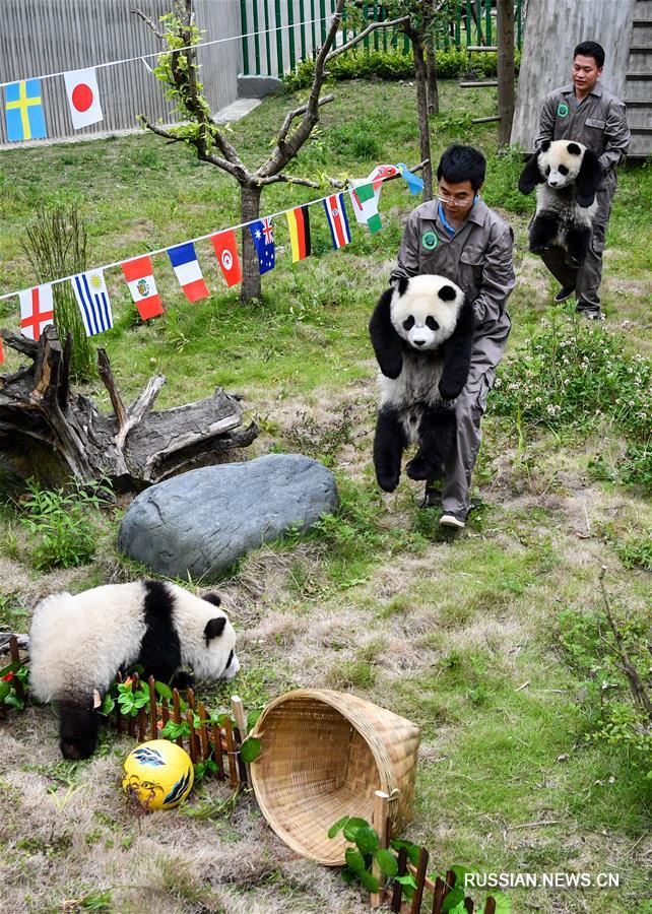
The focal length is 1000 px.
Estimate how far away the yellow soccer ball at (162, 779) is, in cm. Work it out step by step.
Edges: (122, 775), (194, 775)
True size ≈ 25.2 cm
Apparent size = 194 - 122 = 72 px
Distance = focal length · true size / apparent size = 1000 · 25.2 / 72 = 350.0 cm
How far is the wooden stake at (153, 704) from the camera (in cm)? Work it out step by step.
Edges: (151, 677), (155, 739)
True size ≈ 23.3 cm
Apparent size = √((155 - 151)² + (739 - 677)²) = 62 px
Distance = focal length · true size / apparent size = 1000 · 23.3 / 62 = 375.8 cm
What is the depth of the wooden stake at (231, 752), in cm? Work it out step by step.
Edges: (229, 718), (235, 787)
True size ≈ 25.1 cm
Apparent size = √((235 - 229)² + (787 - 718)²) = 69 px
Distance = focal length · true size / apparent size = 1000 · 25.1 / 69 = 363.8 cm
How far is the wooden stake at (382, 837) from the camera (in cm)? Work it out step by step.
Edges: (381, 790), (378, 907)
True size ≈ 36.4 cm
Apparent size = √((381 - 378)² + (907 - 790)²) = 117 px
Distance = focal length · true size / apparent size = 1000 · 36.4 / 117 = 311.1 cm
